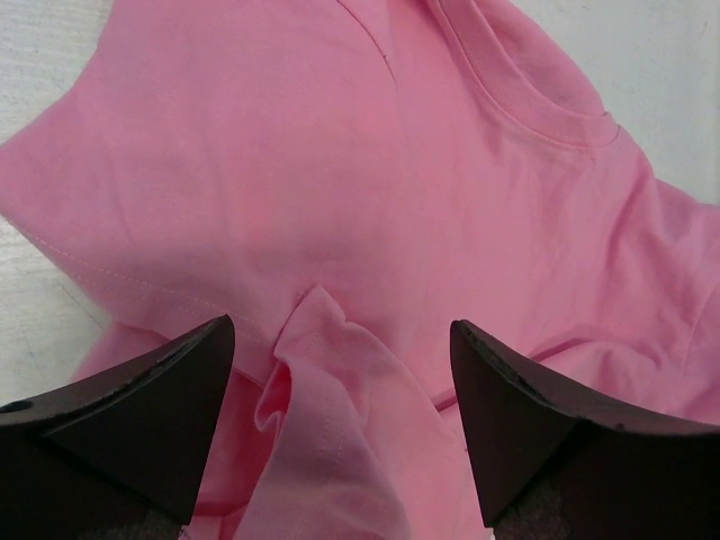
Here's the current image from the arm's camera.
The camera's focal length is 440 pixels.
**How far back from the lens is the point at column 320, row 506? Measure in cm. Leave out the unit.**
14.8

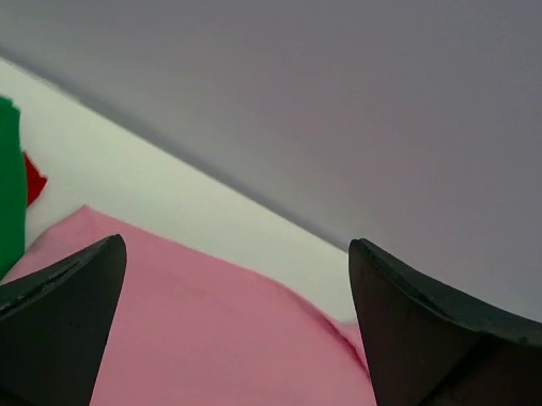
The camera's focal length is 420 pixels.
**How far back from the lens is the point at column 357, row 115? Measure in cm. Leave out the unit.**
39.1

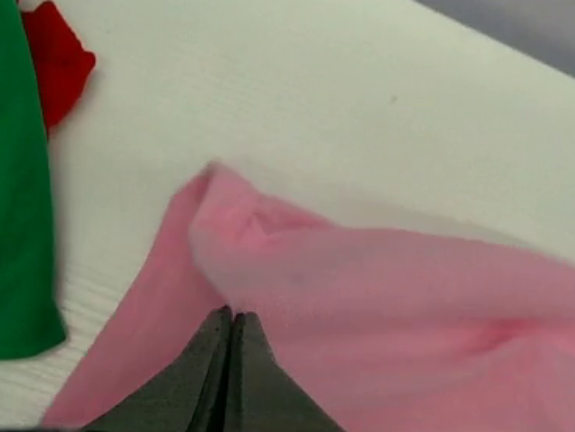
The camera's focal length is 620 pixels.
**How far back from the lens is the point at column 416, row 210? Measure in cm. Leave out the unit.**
28.4

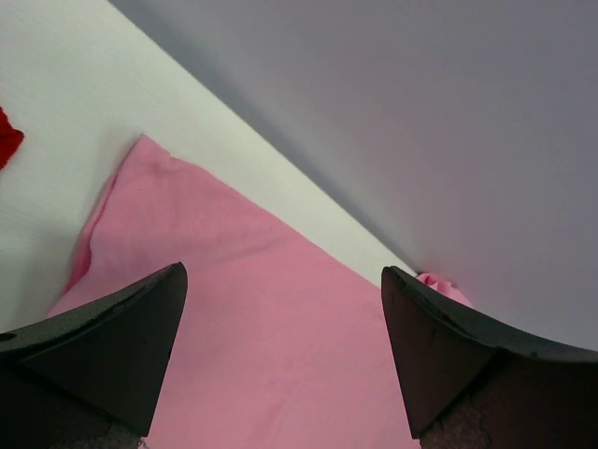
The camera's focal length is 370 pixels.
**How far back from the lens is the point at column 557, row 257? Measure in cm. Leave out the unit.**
34.1

